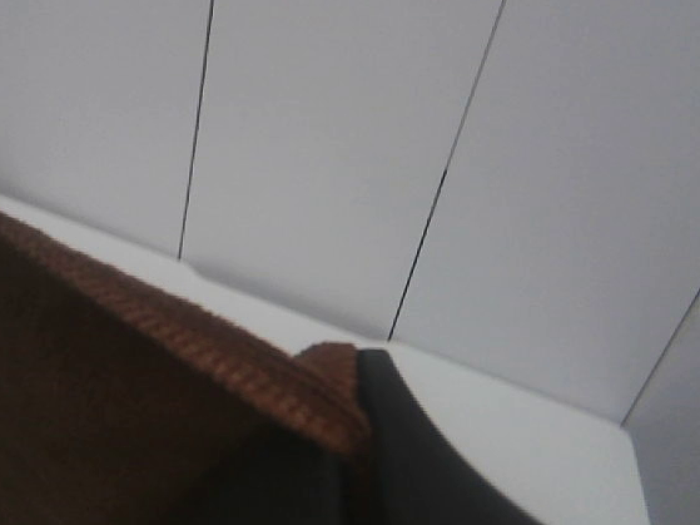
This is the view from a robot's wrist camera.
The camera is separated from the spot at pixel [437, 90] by 56.0 cm.
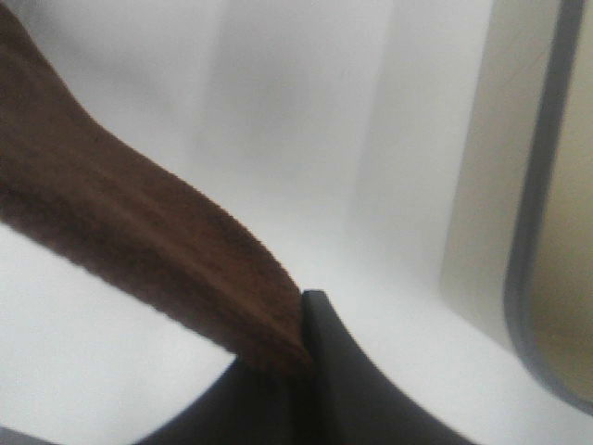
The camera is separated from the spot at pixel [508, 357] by 40.1 cm.
